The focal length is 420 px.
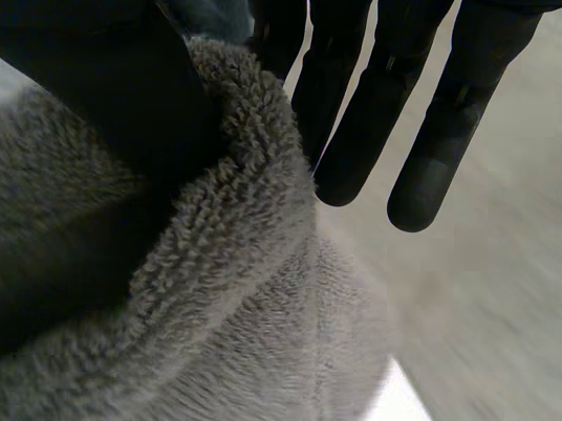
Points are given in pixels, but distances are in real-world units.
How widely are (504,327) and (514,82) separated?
370 mm

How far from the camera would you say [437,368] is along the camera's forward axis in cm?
62.3

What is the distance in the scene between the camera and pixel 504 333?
588 millimetres

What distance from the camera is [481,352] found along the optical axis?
0.60 m

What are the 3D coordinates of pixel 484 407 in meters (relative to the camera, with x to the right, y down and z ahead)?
(0.294, 0.285, 0.584)

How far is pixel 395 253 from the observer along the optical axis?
0.68m

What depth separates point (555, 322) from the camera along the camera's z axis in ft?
1.84

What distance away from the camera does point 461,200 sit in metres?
0.64

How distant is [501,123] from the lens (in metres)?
0.63

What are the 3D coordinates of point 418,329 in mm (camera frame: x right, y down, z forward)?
(217, 187, 643)

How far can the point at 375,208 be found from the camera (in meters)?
0.71

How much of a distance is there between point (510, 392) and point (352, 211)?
1.173ft

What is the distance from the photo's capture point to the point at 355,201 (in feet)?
2.38

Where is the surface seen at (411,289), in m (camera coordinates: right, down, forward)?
(0.208, 0.126, 0.656)
